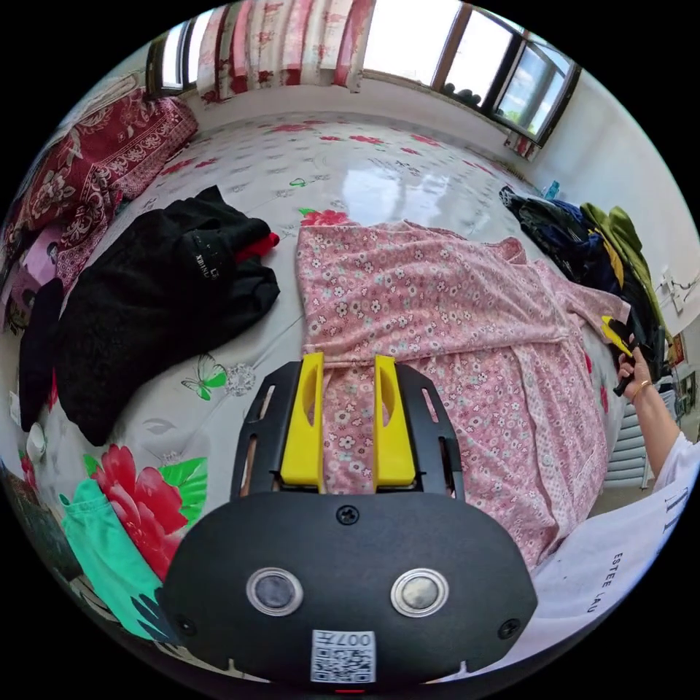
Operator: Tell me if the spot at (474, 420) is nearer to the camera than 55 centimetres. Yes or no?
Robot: Yes.
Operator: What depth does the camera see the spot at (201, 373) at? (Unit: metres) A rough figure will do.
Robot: 0.22 metres.
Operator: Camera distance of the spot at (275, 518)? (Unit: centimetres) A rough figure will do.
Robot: 4 centimetres.
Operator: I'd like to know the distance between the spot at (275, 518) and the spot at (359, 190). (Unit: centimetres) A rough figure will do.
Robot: 61 centimetres.
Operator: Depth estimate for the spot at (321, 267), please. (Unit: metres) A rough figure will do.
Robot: 0.29 metres.
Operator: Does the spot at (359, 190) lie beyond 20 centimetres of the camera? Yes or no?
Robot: Yes.
